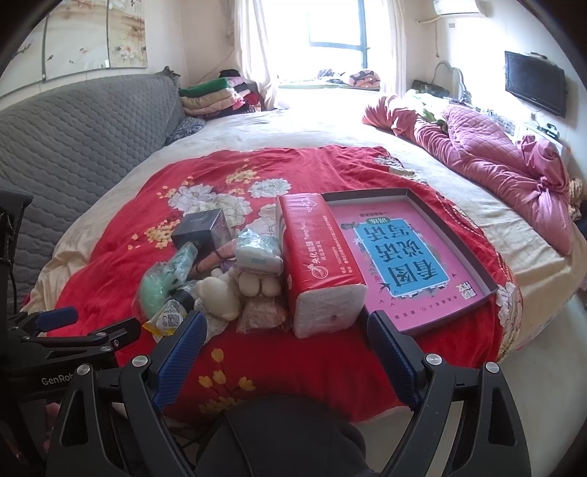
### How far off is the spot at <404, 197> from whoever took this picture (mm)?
453 mm

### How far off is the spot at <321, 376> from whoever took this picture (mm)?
228 mm

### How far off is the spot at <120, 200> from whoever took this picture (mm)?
598 mm

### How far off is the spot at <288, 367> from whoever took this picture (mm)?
233 mm

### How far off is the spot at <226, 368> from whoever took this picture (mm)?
233 mm

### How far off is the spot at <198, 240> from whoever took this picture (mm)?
330 mm

